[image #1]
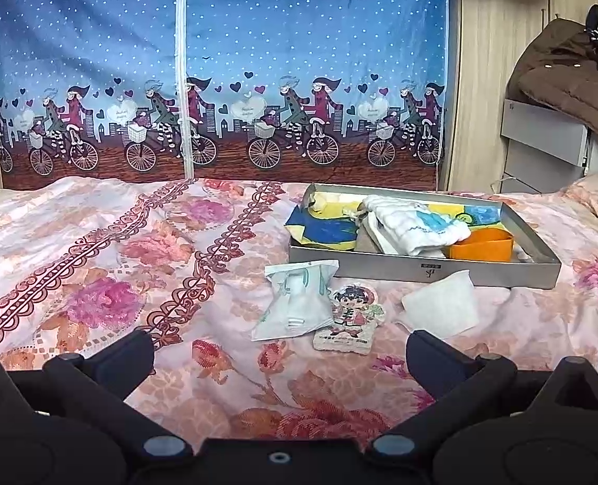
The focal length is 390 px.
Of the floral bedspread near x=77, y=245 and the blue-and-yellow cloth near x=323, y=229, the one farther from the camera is the blue-and-yellow cloth.
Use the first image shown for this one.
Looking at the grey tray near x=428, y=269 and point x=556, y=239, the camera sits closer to the grey tray near x=428, y=269.
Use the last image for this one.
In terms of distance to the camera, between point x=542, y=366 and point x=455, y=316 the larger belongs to point x=455, y=316.
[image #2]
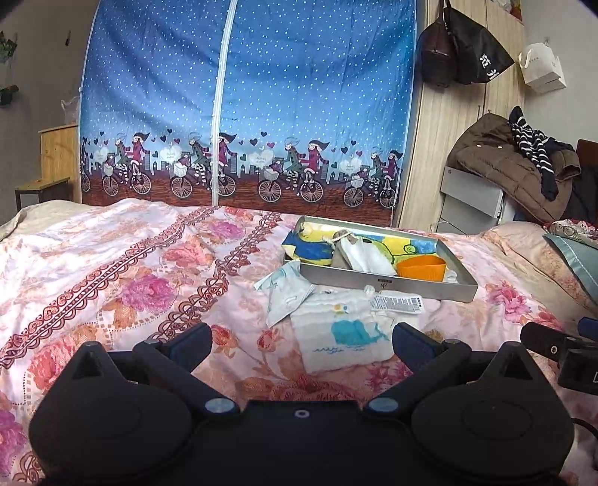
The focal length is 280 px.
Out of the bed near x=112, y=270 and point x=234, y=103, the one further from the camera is point x=234, y=103.
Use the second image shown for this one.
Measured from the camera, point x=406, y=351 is 123 mm away.
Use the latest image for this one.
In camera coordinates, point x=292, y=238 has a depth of 536 mm.
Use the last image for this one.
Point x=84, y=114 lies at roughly 899 mm from the camera.
